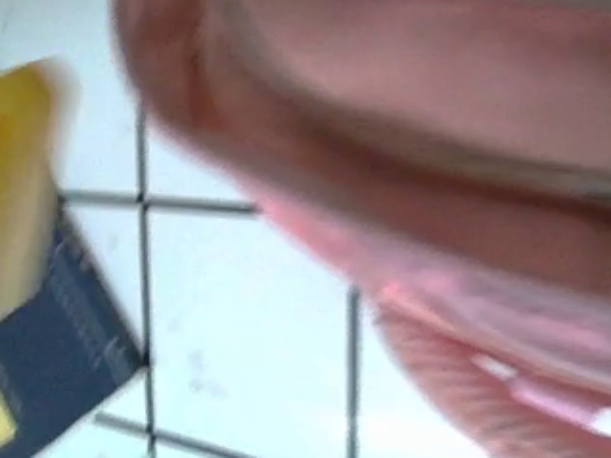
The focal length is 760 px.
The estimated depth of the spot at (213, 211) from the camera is 29 cm.
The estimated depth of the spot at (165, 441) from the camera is 32 cm.
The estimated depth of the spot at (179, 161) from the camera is 30 cm.
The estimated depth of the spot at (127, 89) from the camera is 31 cm.
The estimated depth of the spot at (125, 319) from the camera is 33 cm.
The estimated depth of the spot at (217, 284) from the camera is 30 cm.
